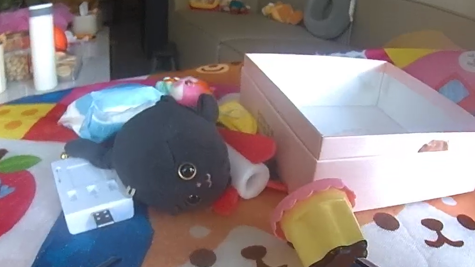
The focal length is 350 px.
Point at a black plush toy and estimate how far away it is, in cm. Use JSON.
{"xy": [170, 152], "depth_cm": 20.7}
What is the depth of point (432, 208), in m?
0.273
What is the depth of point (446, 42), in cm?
84.9
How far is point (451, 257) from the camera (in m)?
0.222
